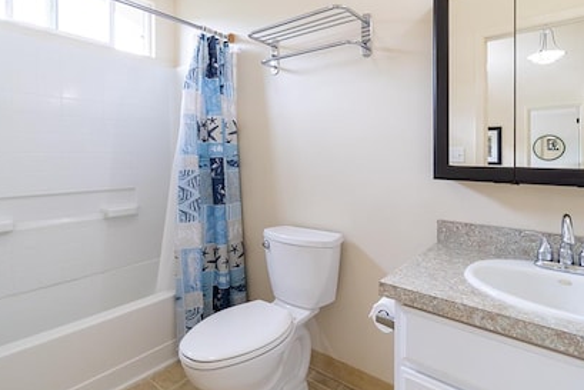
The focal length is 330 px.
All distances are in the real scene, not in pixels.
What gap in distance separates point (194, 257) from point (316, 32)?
4.64ft

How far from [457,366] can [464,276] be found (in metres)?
0.25

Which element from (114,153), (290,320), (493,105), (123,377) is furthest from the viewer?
(114,153)

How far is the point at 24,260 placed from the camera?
75.3 inches

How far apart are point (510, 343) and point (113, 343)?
177 centimetres

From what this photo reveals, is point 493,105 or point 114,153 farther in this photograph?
point 114,153

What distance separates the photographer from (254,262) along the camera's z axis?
2133 mm

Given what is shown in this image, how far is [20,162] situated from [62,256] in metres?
0.57

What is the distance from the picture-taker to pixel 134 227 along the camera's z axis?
7.75 ft

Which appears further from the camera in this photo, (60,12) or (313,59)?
(60,12)

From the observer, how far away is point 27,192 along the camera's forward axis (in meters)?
1.89

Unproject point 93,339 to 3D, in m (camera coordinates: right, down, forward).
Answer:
(-0.94, 0.67, 1.73)

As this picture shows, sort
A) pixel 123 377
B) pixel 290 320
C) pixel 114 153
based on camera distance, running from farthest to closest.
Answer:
pixel 114 153 → pixel 123 377 → pixel 290 320

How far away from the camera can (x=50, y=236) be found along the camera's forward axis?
6.51ft

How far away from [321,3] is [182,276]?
5.51 feet

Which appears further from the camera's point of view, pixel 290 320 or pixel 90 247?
pixel 90 247

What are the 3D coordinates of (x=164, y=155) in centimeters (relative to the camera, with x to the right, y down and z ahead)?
(-93, -32, 249)

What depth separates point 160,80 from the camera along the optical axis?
2.40 m

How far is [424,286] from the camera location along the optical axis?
0.93 metres

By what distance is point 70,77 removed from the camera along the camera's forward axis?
78.2 inches

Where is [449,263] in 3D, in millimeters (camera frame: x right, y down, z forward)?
(537, 224, 1121)

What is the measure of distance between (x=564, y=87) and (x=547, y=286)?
0.65 metres

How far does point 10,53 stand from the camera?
5.80 feet
